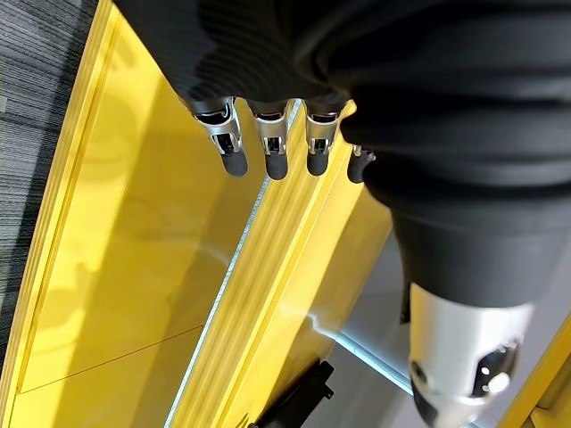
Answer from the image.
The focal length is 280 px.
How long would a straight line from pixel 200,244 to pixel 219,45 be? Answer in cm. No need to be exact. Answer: 52 centimetres.
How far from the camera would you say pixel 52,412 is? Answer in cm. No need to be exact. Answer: 43 centimetres.
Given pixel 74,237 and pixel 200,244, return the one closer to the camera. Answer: Pixel 74,237.
